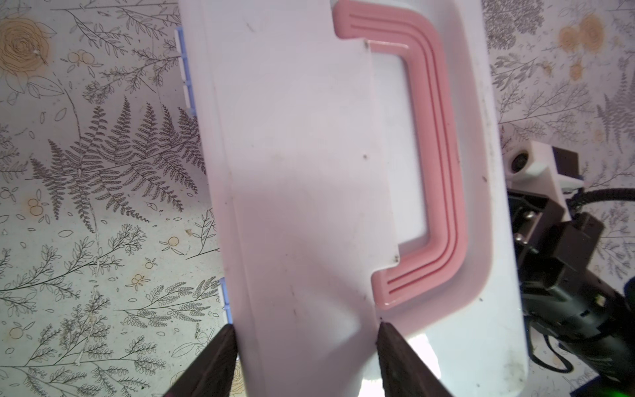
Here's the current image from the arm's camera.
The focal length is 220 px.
Is the camera more than 200 millimetres away from pixel (352, 149)?
no
What's the depth to pixel (234, 196)?
It's roughly 81 millimetres from the lens.
Is pixel (283, 277) further away from the camera than pixel (106, 29)?
no
Pixel (238, 131) is how far from the camera?
Around 81 millimetres.
